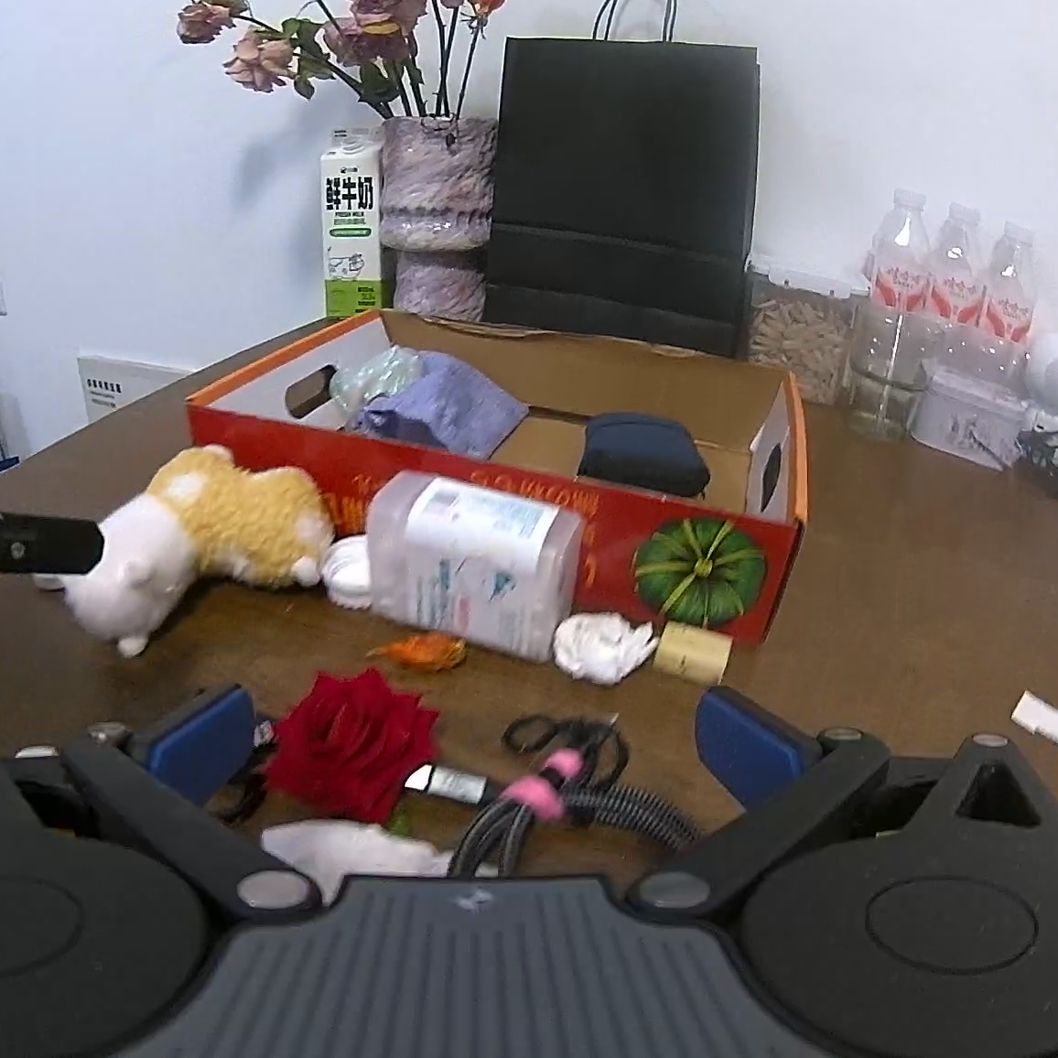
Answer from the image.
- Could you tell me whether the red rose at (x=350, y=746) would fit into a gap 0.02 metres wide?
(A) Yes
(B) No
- (B) No
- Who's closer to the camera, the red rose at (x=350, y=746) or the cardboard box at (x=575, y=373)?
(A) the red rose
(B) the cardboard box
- (A) the red rose
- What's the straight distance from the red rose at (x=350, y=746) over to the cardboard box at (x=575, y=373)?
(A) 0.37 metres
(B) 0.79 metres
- (A) 0.37 metres
